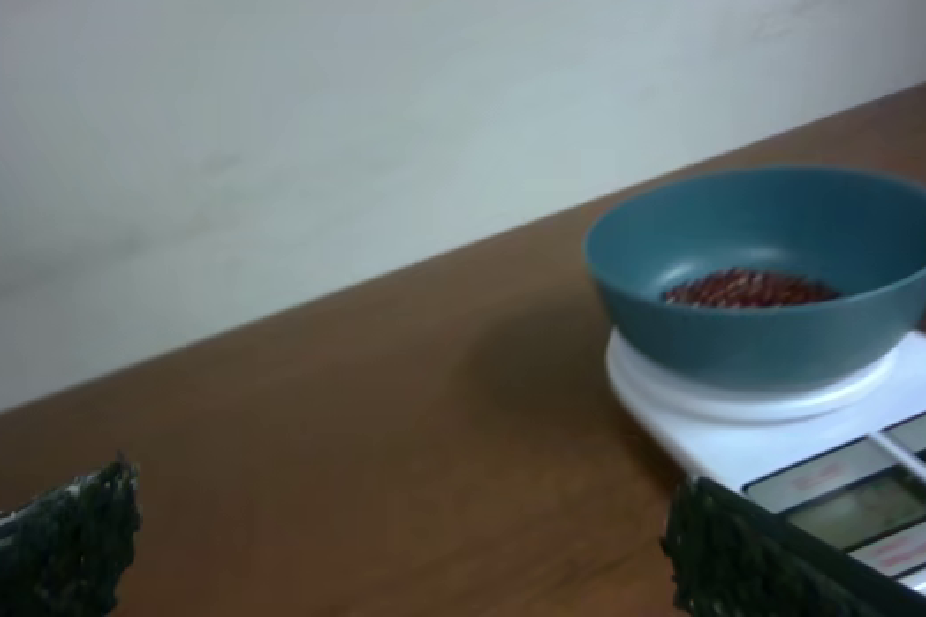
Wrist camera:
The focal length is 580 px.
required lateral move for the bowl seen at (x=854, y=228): right
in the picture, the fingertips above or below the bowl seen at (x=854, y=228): below
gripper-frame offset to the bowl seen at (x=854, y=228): 25.2 centimetres right / 3.4 centimetres down / 23.9 centimetres forward
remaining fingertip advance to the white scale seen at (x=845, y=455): 13.3 centimetres
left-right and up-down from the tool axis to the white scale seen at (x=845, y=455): 19.9 centimetres right / 10.7 centimetres down
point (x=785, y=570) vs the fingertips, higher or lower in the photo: lower
